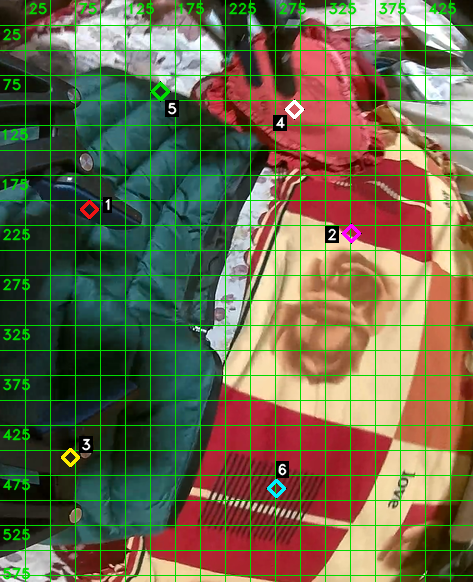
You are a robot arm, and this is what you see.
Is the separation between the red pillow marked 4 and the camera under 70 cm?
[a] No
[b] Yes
[b] Yes
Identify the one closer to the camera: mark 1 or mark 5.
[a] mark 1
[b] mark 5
[a] mark 1
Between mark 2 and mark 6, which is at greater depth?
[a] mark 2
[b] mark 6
[a] mark 2
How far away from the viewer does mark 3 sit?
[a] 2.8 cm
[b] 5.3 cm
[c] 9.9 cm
[b] 5.3 cm
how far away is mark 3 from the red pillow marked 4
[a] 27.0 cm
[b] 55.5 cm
[b] 55.5 cm
